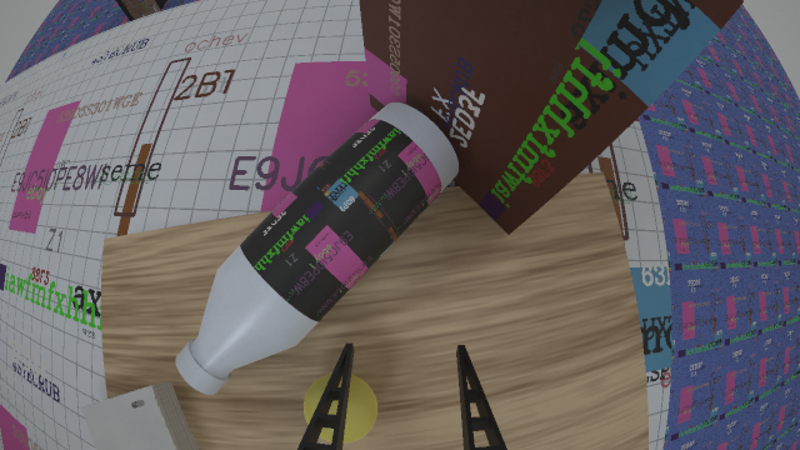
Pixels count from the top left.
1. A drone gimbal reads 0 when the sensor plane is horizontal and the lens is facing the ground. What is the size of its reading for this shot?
Roughly 17°
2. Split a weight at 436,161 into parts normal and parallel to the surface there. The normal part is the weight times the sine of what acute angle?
Roughly 43°
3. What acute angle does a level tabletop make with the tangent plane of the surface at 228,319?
Roughly 24°
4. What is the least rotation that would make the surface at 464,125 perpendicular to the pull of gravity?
Roughly 90°
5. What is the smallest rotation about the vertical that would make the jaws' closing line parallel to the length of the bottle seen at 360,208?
Roughly 49°
